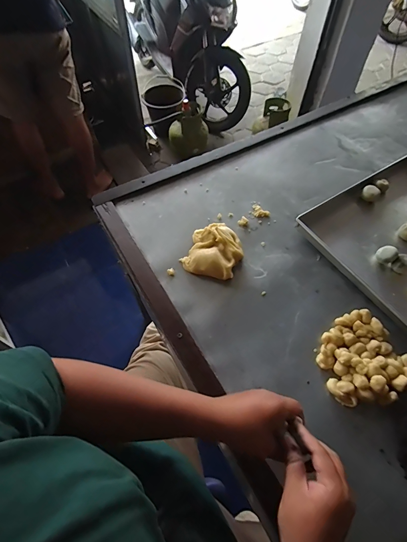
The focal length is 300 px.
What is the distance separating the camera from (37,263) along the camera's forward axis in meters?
1.493

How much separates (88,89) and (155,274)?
7.501 ft

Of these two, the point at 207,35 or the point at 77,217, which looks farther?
the point at 207,35

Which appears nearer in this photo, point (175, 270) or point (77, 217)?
point (175, 270)

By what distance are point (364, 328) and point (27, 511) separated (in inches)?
21.04

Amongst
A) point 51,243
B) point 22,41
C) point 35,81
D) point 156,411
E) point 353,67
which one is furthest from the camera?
point 353,67

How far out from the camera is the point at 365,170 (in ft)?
2.544

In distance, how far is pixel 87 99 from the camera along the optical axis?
7.717 ft

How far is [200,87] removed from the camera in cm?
201.4

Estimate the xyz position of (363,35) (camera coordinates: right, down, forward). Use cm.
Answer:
(81.1, -119.5, 154.4)

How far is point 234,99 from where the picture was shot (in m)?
2.021

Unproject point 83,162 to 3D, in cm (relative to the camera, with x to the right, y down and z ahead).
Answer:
(-60.1, -54.4, 152.7)

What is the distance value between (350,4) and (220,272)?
1612 millimetres

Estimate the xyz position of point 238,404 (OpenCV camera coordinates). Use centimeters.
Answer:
(4.5, 17.2, 39.1)

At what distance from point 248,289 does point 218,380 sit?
0.185 m

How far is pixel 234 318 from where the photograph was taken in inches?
22.21

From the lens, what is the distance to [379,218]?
689 millimetres

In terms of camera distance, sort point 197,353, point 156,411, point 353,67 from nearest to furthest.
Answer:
point 156,411
point 197,353
point 353,67

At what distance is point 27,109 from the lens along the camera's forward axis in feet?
4.148

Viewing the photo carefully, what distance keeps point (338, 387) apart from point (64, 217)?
4.681 ft

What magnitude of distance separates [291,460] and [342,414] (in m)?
0.165

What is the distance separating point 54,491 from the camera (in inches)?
7.95

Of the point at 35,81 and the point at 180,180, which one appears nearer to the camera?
the point at 180,180
